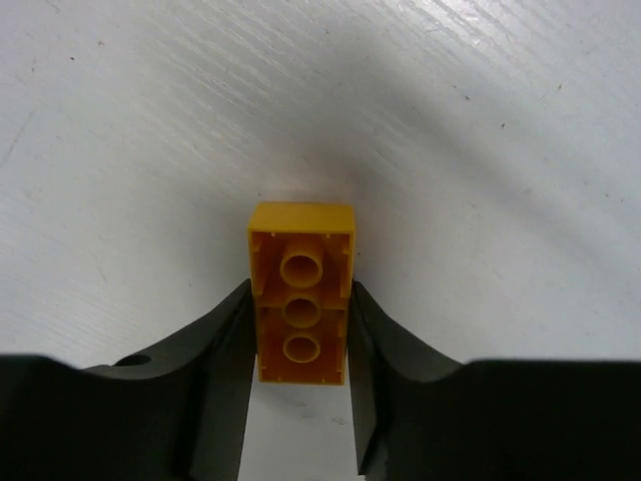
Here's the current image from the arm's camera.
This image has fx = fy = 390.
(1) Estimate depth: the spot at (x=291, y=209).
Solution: 5.0 inches.
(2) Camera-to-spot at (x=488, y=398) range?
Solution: 1.3 inches.
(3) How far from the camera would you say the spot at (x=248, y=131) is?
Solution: 4.9 inches.
